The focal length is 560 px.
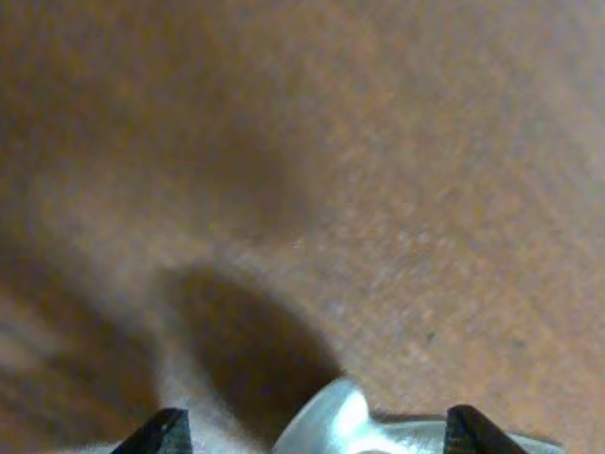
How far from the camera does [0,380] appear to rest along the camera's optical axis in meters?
0.086

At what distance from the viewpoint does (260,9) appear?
3.95 inches

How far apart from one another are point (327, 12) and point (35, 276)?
70 millimetres

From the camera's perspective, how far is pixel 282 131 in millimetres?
106

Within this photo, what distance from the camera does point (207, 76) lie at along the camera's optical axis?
97 millimetres

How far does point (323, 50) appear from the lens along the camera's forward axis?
0.108 meters

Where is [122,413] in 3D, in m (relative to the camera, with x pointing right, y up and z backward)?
(-0.031, -0.032, -0.097)

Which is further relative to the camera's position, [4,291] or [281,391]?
[281,391]

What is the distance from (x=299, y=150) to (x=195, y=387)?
49 mm

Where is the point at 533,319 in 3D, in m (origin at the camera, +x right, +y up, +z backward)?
(0.066, -0.026, -0.156)

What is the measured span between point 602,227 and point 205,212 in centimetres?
13.0

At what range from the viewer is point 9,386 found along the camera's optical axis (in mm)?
87

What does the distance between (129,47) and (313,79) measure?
35 millimetres

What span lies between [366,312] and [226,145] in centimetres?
4.9

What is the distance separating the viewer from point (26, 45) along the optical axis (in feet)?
0.270

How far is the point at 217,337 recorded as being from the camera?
0.104 meters

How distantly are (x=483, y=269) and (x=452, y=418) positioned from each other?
61mm

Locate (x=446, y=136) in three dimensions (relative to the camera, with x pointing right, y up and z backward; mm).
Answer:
(33, 21, -128)

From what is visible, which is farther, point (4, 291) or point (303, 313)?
point (303, 313)

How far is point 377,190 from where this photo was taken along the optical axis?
12.0 centimetres
